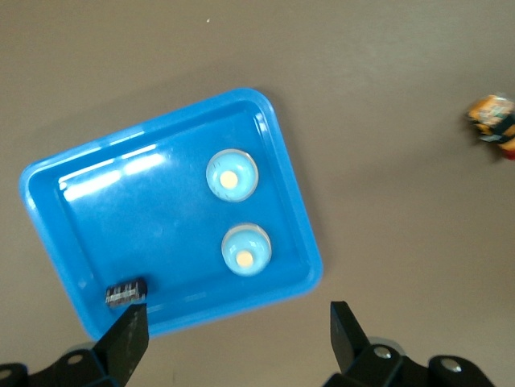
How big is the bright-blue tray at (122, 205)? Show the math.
True size ≈ 33.2 cm
Edges: (53, 263), (296, 182)
Apparent size = √((296 − 53)² + (263 − 182)²) = 256 px
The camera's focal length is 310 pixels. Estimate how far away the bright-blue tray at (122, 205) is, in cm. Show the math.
Depth = focal length × true size ÷ apparent size = 310 × 33.2 ÷ 256 = 40.2 cm
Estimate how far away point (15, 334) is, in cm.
46.8
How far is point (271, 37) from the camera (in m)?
0.372
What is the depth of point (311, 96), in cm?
38.2
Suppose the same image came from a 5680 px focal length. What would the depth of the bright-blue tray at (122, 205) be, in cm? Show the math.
Depth = focal length × true size ÷ apparent size = 5680 × 33.2 ÷ 256 = 736.6 cm
